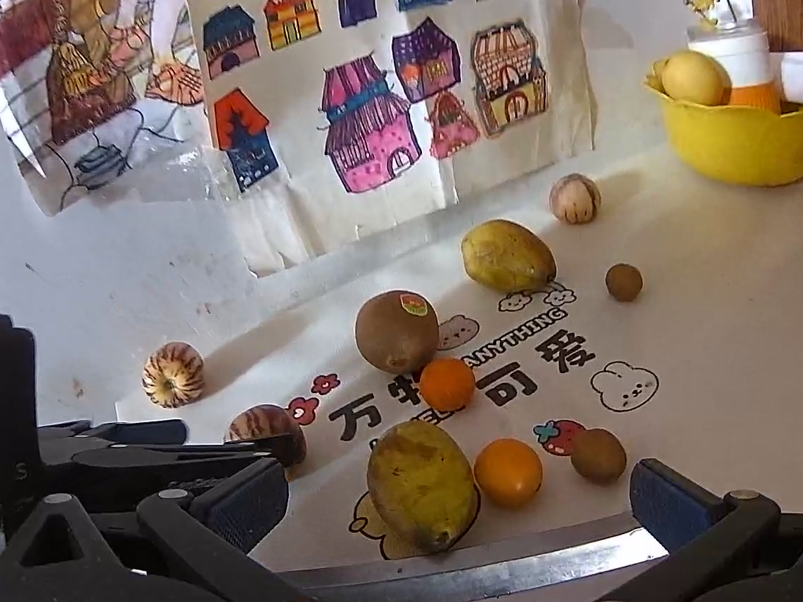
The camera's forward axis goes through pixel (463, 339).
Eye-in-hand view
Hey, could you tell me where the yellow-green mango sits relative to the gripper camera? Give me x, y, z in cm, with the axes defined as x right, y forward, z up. (-1.7, 23.4, -6.7)
